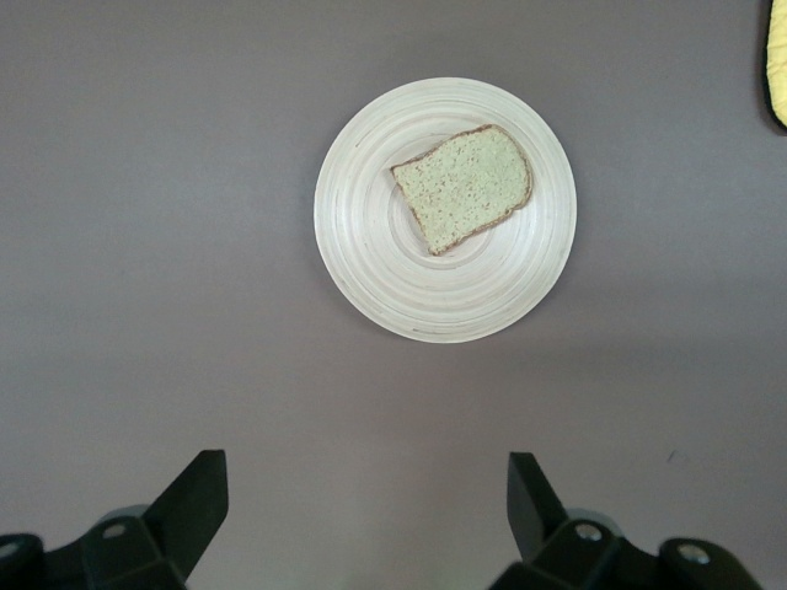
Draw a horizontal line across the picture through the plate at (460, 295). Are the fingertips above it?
no
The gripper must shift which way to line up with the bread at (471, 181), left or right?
right
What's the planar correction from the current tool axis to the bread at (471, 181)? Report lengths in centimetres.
right 9.5 centimetres / up 16.5 centimetres
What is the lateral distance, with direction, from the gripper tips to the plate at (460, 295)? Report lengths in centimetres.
right 8.6 centimetres
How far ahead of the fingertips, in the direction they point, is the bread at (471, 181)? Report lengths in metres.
0.402 metres
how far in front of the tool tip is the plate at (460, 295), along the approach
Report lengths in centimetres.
42.3 centimetres
